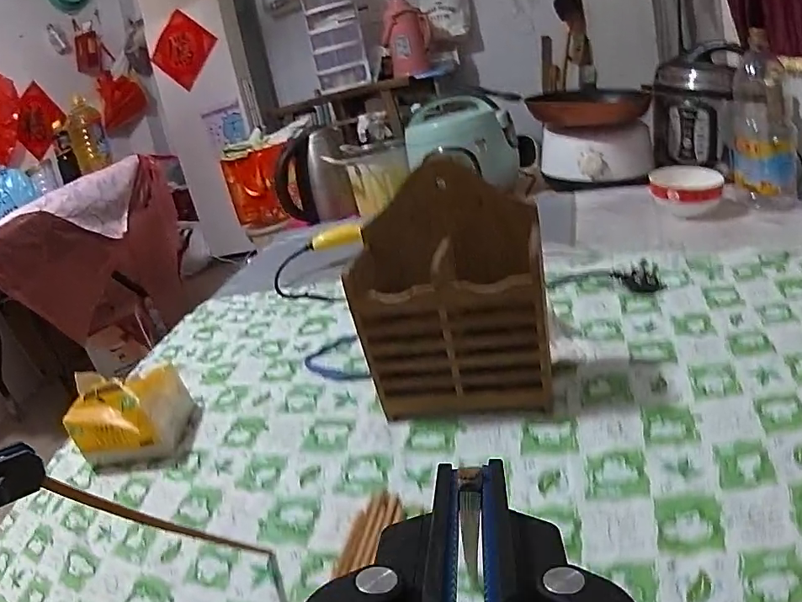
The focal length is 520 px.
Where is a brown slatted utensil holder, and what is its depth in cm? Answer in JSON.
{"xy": [444, 285], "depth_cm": 36.7}
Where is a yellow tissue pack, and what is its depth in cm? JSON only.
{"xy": [131, 418], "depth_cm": 41.1}
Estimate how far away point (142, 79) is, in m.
2.247
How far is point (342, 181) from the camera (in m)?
1.095
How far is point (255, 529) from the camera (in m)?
0.350
